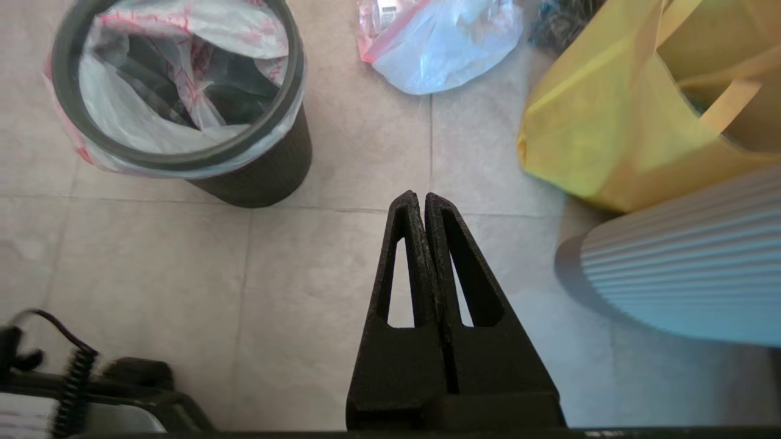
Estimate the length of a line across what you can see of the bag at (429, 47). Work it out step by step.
Actual size ≈ 27.0 cm
Edge pixels: (359, 47), (514, 47)
Apparent size = 514 - 359 = 155 px
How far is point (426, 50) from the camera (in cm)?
59.6
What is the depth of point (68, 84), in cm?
41.1
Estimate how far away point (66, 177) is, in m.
0.659
